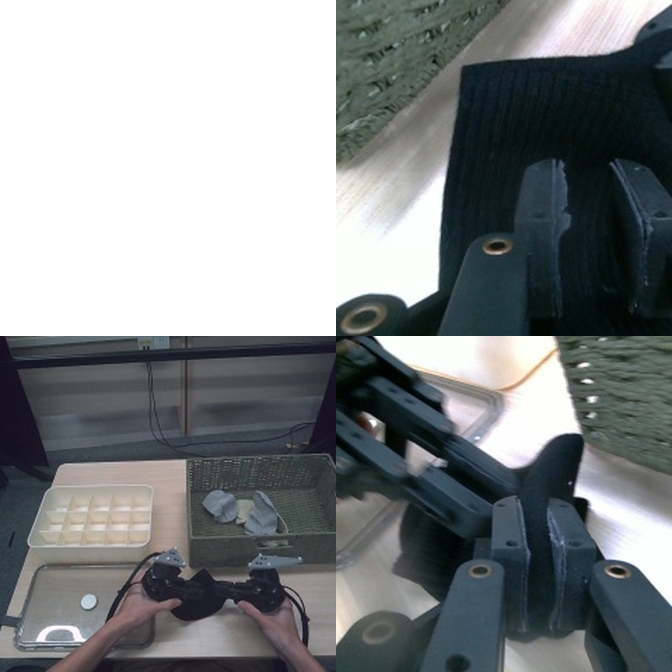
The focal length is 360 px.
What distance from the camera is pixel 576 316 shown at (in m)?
0.09

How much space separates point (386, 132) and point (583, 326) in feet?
0.32

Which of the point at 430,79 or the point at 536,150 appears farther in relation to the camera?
the point at 430,79

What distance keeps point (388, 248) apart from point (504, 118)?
60mm

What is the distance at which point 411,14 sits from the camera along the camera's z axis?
0.401ft

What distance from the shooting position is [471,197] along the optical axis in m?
0.10

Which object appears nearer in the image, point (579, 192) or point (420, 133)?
point (579, 192)

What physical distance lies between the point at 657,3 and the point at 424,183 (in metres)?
0.19

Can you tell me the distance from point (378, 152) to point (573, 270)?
83mm

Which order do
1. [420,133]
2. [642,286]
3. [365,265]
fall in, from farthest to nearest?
1. [420,133]
2. [365,265]
3. [642,286]

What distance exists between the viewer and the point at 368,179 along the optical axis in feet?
0.43

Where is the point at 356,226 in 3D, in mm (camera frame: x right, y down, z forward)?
(-47, 19, 123)

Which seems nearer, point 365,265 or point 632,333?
point 632,333

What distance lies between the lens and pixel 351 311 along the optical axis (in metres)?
0.06

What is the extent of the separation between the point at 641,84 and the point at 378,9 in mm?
76

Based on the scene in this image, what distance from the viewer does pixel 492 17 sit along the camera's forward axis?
0.18 meters

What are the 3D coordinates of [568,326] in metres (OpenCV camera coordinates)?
(0.016, 0.040, 0.090)

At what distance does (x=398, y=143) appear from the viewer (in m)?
0.14

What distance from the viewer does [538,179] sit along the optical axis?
0.279ft

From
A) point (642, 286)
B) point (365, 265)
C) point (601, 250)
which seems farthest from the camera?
point (365, 265)

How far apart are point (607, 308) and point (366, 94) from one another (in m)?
0.10

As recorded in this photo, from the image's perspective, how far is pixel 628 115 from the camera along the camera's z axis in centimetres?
9.0

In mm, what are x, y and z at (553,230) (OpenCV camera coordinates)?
(10, 12, 69)
